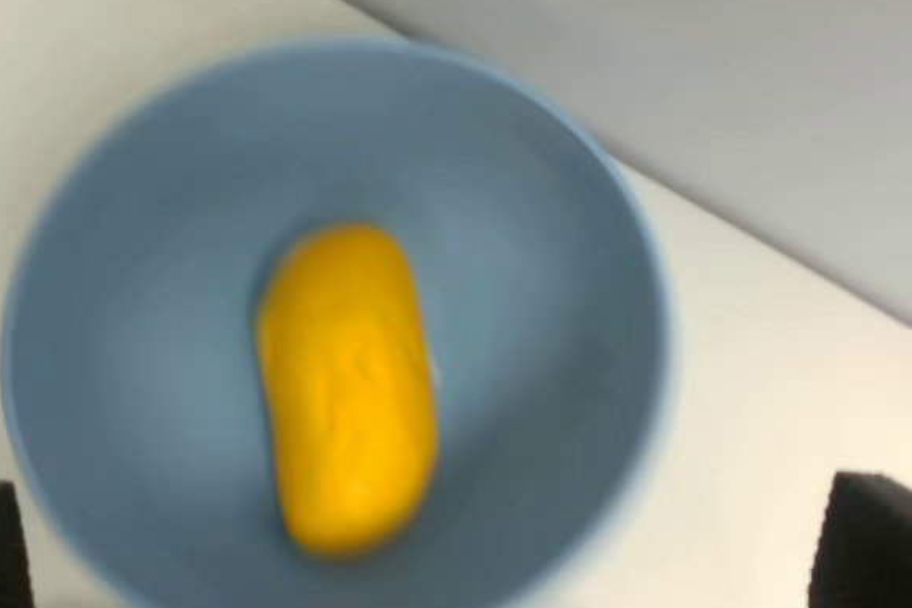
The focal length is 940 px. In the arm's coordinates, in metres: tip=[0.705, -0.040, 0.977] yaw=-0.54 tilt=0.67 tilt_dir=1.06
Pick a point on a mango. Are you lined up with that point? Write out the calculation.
Mango: pixel (343, 358)
Going straight down, the gripper lands at: (437, 571)
Offset right in the picture ≈ -0.029 m
Offset up in the picture ≈ 0.069 m
Picture right, in the arm's axes = (cos(yaw), sin(yaw)) = (cos(-0.54), sin(-0.54)) = (0.858, -0.514)
Picture up, in the arm's axes = (-sin(yaw), cos(yaw)) = (0.514, 0.858)
Move = offset right * picture right + offset up * picture up = -0.029 * (0.858, -0.514) + 0.069 * (0.514, 0.858) = (0.011, 0.074) m
Goal = tip + move = (0.705, -0.040) + (0.011, 0.074) = (0.716, 0.034) m
Distance to move = sqrt(0.011^2 + 0.074^2) = 0.075 m
Lined up (within 0.02 m)? 0.075 >= 0.02, so no
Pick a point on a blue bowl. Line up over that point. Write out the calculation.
Blue bowl: pixel (134, 407)
Going straight down, the gripper lands at: (437, 571)
Offset right in the picture ≈ -0.105 m
Offset up in the picture ≈ 0.056 m
Picture right, in the arm's axes = (cos(yaw), sin(yaw)) = (cos(-0.54), sin(-0.54)) = (0.858, -0.514)
Picture up, in the arm's axes = (-sin(yaw), cos(yaw)) = (0.514, 0.858)
Move = offset right * picture right + offset up * picture up = -0.105 * (0.858, -0.514) + 0.056 * (0.514, 0.858) = (-0.061, 0.102) m
Goal = tip + move = (0.705, -0.040) + (-0.061, 0.102) = (0.644, 0.062) m
Distance to move = sqrt((-0.061)^2 + 0.102^2) = 0.119 m
Lined up before the move (within 0.02 m)? 0.119 >= 0.02, so no
